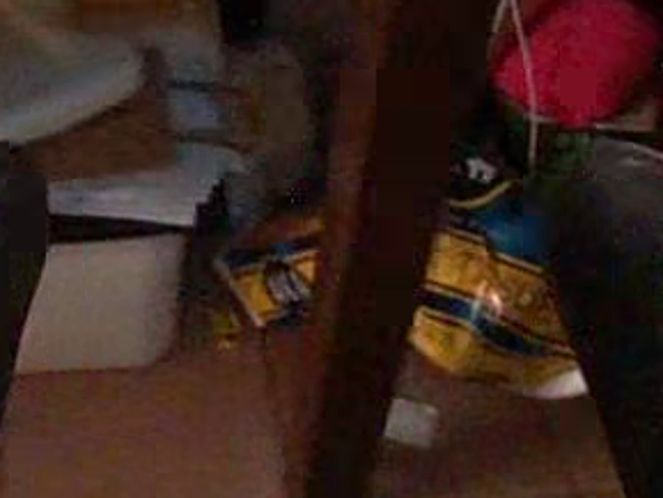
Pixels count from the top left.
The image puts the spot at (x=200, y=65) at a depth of 93.5 centimetres.
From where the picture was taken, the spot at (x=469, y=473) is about 95.8 centimetres away.
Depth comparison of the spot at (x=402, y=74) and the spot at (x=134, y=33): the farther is the spot at (x=134, y=33).
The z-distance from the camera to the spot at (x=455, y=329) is 89.4 centimetres.
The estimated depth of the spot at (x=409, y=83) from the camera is 51.3 centimetres.
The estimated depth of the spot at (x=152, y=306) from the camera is 89.1 centimetres.
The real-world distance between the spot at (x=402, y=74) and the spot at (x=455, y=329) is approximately 42.8 centimetres.
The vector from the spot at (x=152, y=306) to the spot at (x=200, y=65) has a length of 24.8 centimetres.
